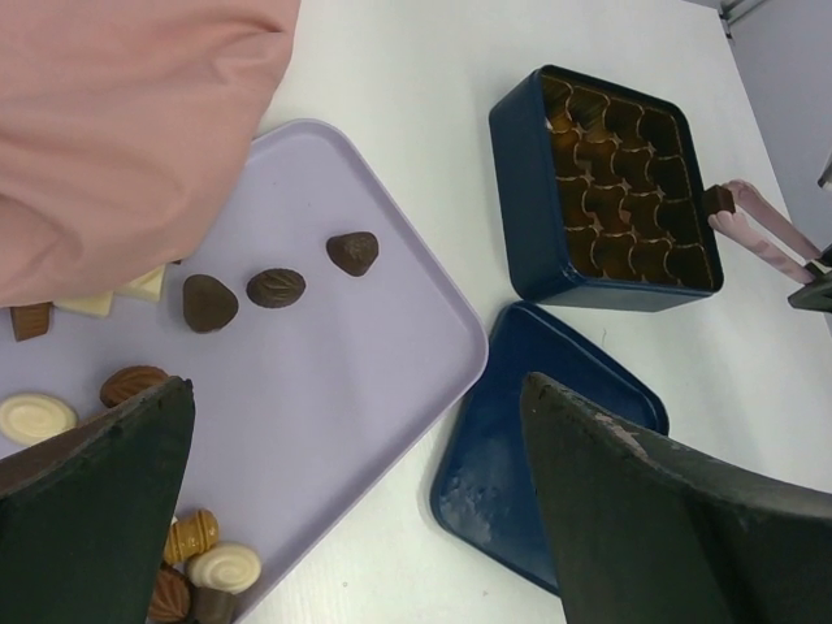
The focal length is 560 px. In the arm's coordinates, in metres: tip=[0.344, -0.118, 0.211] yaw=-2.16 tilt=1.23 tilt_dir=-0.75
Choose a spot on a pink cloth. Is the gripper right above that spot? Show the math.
Pink cloth: pixel (38, 130)
Spot straight below the gripper: (217, 443)
Gap right in the picture ≈ -0.104 m
Gap up in the picture ≈ 0.131 m
Picture right, in the arm's axes = (cos(yaw), sin(yaw)) = (cos(-2.16), sin(-2.16)) = (-0.556, -0.831)
Picture up, in the arm's axes = (-sin(yaw), cos(yaw)) = (0.831, -0.556)
Move = gap right × picture right + gap up × picture up = -0.104 × (-0.556, -0.831) + 0.131 × (0.831, -0.556) = (0.167, 0.014) m
New position = tip + move = (0.344, -0.118) + (0.167, 0.014) = (0.511, -0.104) m
Distance to move = √(0.167² + 0.014²) = 0.168 m
Lined up (within 0.02 m)? 0.168 ≥ 0.02, so no
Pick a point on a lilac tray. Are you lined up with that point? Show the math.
Lilac tray: pixel (362, 377)
Spot straight below the gripper: (217, 443)
Gap right in the picture ≈ 0.091 m
Gap up in the picture ≈ 0.045 m
Picture right, in the arm's axes = (cos(yaw), sin(yaw)) = (cos(-2.16), sin(-2.16)) = (-0.556, -0.831)
Picture up, in the arm's axes = (-sin(yaw), cos(yaw)) = (0.831, -0.556)
Move = gap right × picture right + gap up × picture up = 0.091 × (-0.556, -0.831) + 0.045 × (0.831, -0.556) = (-0.013, -0.101) m
New position = tip + move = (0.344, -0.118) + (-0.013, -0.101) = (0.331, -0.219) m
Distance to move = √((-0.013)² + (-0.101)²) = 0.102 m
Lined up (within 0.02 m)? 0.102 ≥ 0.02, so no
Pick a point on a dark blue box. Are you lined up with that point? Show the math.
Dark blue box: pixel (525, 195)
Spot straight below the gripper: (217, 443)
Gap right in the picture ≈ 0.217 m
Gap up in the picture ≈ 0.192 m
Picture right, in the arm's axes = (cos(yaw), sin(yaw)) = (cos(-2.16), sin(-2.16)) = (-0.556, -0.831)
Picture up, in the arm's axes = (-sin(yaw), cos(yaw)) = (0.831, -0.556)
Move = gap right × picture right + gap up × picture up = 0.217 × (-0.556, -0.831) + 0.192 × (0.831, -0.556) = (0.039, -0.287) m
New position = tip + move = (0.344, -0.118) + (0.039, -0.287) = (0.383, -0.405) m
Distance to move = √(0.039² + (-0.287)²) = 0.290 m
Lined up (within 0.02 m)? 0.290 ≥ 0.02, so no
